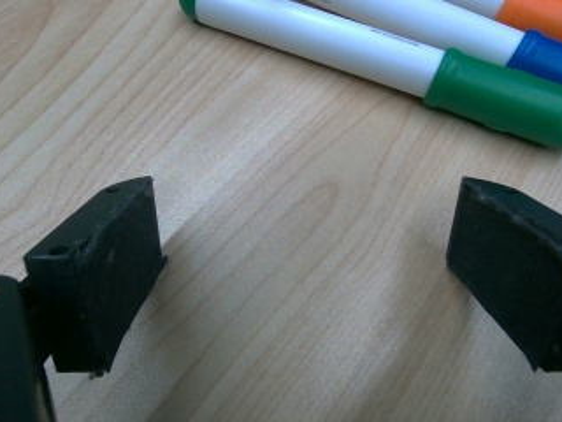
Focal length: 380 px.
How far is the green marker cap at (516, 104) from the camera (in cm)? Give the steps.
Actual size ≈ 1.7 cm
Endpoints: (507, 133), (526, 75)
Size in the image = sqrt((526 - 507)^2 + (133 - 75)^2) = 61 px
Depth = focal length * actual size / size in the image = 380 * 1.7 / 61 = 10.6 cm
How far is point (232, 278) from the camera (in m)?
0.10
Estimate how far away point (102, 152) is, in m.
0.12
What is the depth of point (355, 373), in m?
0.09
